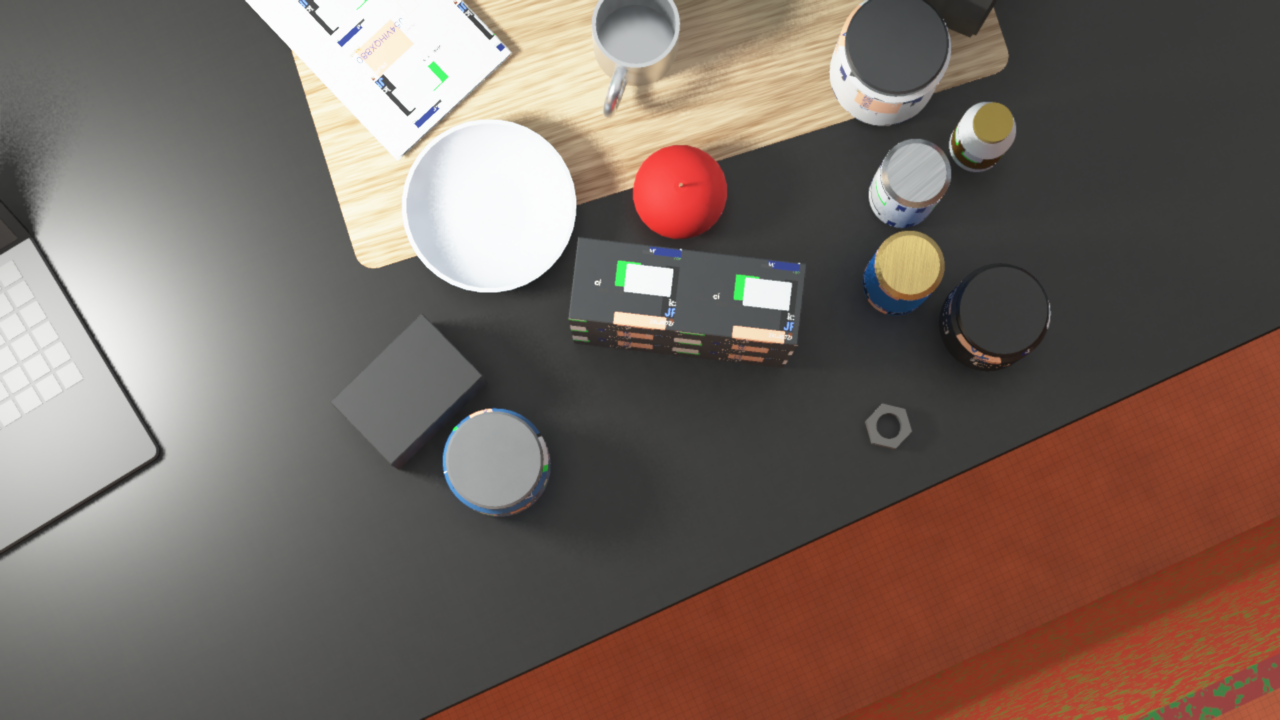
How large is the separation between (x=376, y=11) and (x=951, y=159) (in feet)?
1.561

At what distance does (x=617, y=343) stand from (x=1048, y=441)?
3.344 feet

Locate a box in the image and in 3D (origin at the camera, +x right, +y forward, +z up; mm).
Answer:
(409,392), at (-178, 2417, -25)

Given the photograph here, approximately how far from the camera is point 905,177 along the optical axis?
93.69 inches

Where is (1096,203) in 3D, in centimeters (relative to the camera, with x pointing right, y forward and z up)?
(36.6, 251.4, 12.5)

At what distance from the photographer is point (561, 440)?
249.8cm

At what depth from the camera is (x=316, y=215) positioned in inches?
98.87

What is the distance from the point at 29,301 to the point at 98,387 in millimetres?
88

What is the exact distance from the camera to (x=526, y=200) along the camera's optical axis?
2.506 meters

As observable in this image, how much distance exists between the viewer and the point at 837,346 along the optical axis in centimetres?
250.4

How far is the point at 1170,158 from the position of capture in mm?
2517

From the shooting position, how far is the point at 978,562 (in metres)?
3.350

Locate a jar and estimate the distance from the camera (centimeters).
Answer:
(889,60), 237.7 centimeters

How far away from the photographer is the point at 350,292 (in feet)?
8.223

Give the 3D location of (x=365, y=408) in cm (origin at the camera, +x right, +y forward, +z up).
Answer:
(-21.1, 241.6, -3.7)

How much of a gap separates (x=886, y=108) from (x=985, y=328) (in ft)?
0.619
